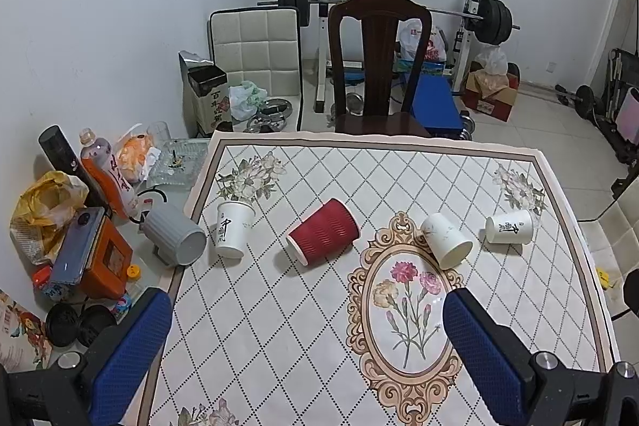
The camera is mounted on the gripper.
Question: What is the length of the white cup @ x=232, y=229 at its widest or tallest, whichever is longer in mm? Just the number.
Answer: 106

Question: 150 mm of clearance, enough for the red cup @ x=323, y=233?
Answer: yep

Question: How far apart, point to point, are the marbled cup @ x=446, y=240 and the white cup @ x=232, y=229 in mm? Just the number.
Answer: 375

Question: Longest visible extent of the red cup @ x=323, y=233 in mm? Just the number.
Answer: 118

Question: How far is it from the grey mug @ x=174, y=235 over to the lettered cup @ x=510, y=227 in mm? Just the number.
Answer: 626

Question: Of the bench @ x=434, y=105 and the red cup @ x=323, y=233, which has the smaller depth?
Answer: red cup

